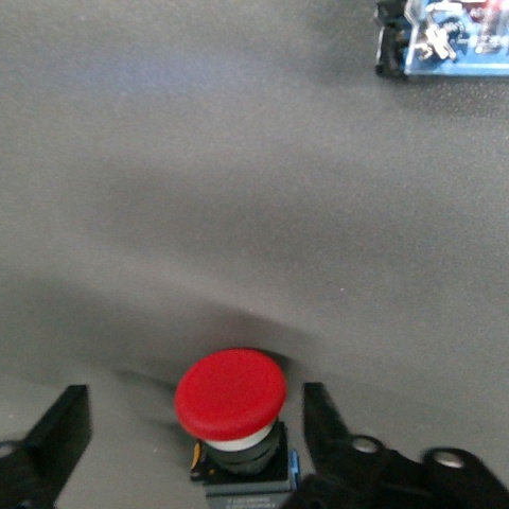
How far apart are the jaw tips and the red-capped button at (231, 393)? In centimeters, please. 3.6
